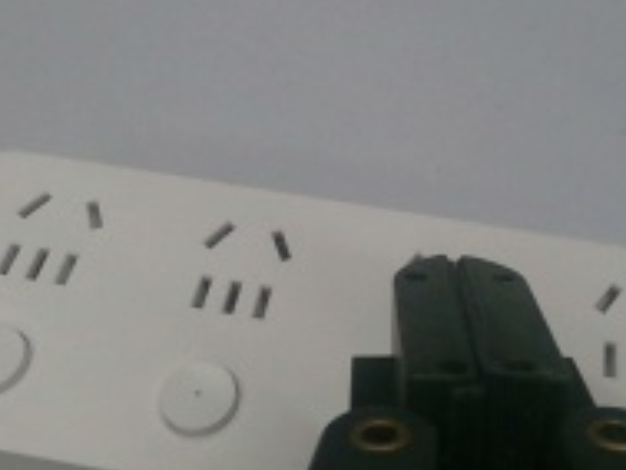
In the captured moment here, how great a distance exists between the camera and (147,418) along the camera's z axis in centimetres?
13.5

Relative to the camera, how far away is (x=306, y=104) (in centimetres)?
22.2

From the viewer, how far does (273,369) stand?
13.9 cm

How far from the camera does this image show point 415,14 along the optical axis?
244mm

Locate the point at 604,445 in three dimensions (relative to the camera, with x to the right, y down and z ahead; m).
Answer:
(0.029, 0.021, 0.068)

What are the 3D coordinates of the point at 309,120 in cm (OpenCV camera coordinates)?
(0.0, -3.4, 21.8)

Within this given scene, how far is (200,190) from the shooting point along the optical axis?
0.537 feet

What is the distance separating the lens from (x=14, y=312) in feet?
0.487

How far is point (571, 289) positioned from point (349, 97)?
0.335ft

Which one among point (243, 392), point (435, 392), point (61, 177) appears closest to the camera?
point (435, 392)

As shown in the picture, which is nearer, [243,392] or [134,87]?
[243,392]

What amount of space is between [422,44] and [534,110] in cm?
4.4

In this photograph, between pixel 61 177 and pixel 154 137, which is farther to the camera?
pixel 154 137

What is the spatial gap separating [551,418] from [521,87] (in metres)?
0.167

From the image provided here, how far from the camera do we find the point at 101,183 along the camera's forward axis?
6.52 inches

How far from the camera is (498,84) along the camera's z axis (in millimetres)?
225

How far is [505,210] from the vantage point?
198 mm

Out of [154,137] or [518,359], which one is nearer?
[518,359]

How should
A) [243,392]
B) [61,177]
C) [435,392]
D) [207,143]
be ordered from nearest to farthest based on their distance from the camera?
1. [435,392]
2. [243,392]
3. [61,177]
4. [207,143]

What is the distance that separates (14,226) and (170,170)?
0.184ft

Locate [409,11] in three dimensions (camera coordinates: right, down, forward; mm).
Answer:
(33, -75, 245)

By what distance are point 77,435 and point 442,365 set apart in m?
0.081

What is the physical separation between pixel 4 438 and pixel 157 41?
0.474 ft
